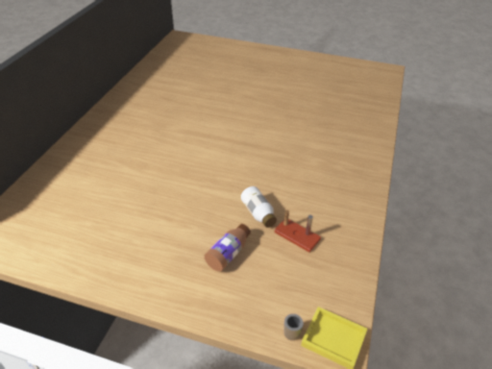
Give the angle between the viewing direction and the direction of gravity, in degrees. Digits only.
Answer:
47
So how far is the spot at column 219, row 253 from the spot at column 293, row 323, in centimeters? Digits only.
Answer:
19.0
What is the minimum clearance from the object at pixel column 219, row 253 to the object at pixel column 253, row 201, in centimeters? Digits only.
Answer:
3.7
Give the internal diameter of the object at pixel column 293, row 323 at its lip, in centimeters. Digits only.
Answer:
2.3
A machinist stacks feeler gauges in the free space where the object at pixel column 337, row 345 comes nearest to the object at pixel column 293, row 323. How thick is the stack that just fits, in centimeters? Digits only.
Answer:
0.8
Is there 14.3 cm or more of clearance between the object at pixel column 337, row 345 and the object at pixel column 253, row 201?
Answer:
yep
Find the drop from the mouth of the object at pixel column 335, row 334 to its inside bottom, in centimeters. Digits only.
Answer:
1.0
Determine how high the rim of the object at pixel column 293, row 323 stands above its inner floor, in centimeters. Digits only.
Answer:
3.1
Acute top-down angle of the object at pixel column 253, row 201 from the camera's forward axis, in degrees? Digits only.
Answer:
28
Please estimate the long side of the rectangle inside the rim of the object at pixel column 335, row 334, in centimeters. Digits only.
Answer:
8.1
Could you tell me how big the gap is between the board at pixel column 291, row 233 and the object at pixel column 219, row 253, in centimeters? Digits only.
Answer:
5.6
